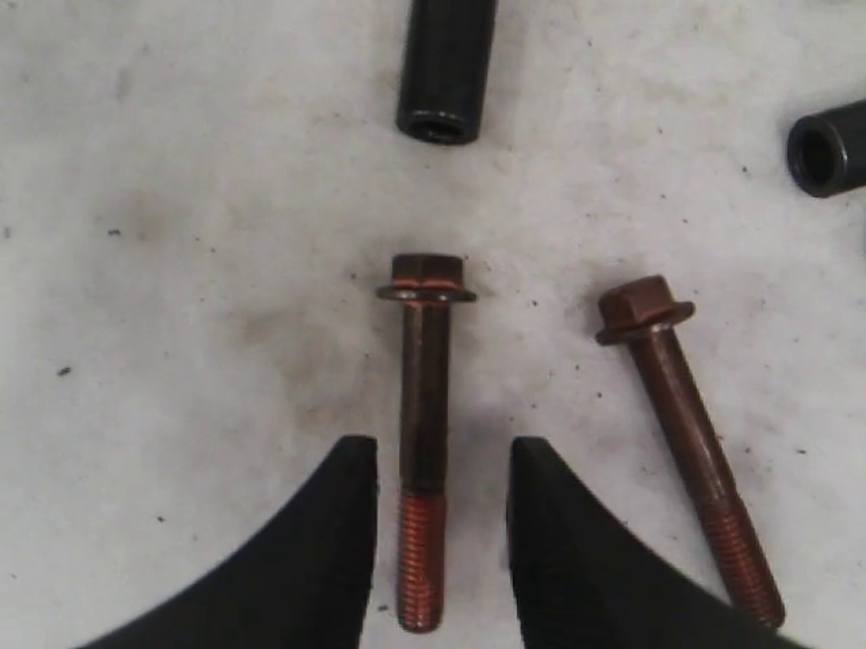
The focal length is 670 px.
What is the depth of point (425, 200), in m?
0.145
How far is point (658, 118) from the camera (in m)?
0.149
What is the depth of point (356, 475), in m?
0.099
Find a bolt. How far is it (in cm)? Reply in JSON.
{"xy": [425, 280], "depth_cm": 12.9}
